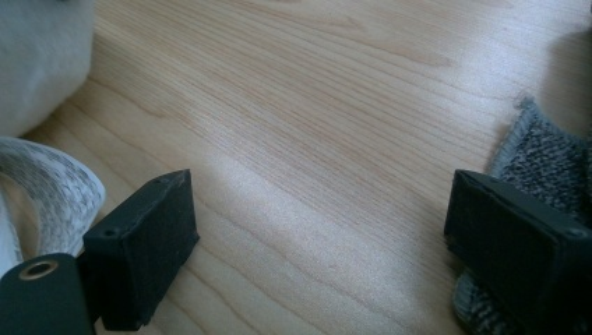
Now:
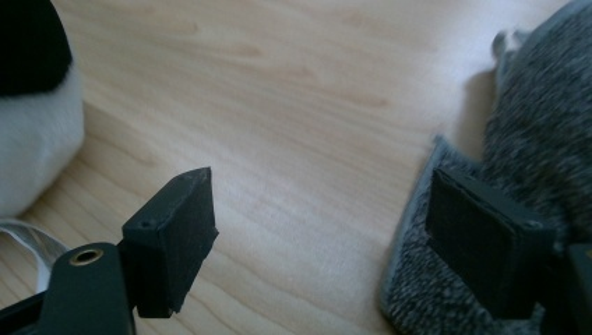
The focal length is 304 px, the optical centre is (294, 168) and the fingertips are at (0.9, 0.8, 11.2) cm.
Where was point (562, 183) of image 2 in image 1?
out of view
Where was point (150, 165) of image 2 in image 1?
[159, 117]
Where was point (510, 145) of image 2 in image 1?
out of view
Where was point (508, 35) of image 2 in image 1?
out of view
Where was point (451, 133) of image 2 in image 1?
[539, 101]
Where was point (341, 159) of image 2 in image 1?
[397, 124]
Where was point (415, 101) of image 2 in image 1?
[488, 63]
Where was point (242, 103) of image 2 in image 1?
[274, 53]
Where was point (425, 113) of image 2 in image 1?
[501, 77]
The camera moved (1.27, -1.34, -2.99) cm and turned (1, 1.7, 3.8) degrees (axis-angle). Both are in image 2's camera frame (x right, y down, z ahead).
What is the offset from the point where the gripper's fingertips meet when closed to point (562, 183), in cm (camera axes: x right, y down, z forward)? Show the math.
In image 1: out of view, so can't triangulate
Estimated depth ≈ 9.7 cm
Right of the camera = (x - centre x) * depth / focal length = (562 - 294) * 9.7 / 304 = 8.6 cm
Down from the camera = (y - centre y) * depth / focal length = (183 - 168) * 9.7 / 304 = 0.5 cm
Offset = (right, down, depth) - fingertips = (8.6, 0.5, 9.7) - (0.9, 0.8, 11.2) = (7.7, -0.3, -1.5) cm
Would the fingertips close on that exact spot? no
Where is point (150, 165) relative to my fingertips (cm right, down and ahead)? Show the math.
In image 1: (159, 117)
Lens distortion: small
Without the rotation = (159, 117) rotated by (-1, -1.7, -3.8) degrees = (145, 131)
Parallax in y = 131 - 165 = -34 px
Pixels from centre = 131 - 168 = -37 px
Depth = (focal length * move down - pixels from centre * move ahead) / parallax = (304 * (-1.34) - (-37) * (-2.99)) / (-34) = (-407.36 - 110.63) / (-34) = -517.99 / (-34) = 15.2 cm
Right of the camera = (x - centre x) * depth / focal length = (150 - 294) * 15.2 / 304 = -7.2 cm
Down from the camera = (y - centre y) * depth / focal length = (165 - 168) * 15.2 / 304 = -0.1 cm
Offset = (right, down, depth) - fingertips = (-7.2, -0.1, 15.2) - (0.9, 0.8, 11.2) = (-8.1, -0.9, 4.0) cm
Would the fingertips close on that exact spot? no
